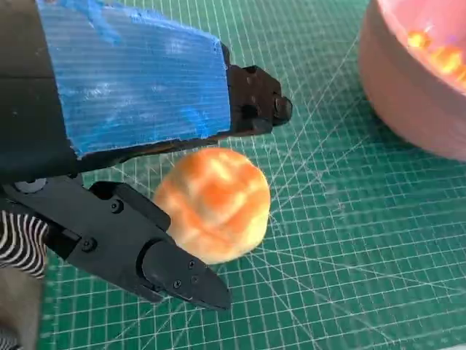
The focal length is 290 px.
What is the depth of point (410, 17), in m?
0.244
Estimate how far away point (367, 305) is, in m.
0.178
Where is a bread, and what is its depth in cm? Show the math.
Position in the image: (214, 195)
Edge pixels: (191, 154), (241, 254)
Size in pixels = sqrt((241 - 191)^2 + (254 - 154)^2) = 112 px
Real size: about 5.6 cm
Distance = focal length * real size / size in pixels = 290 * 5.6 / 112 = 14.5 cm
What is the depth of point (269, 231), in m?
0.193
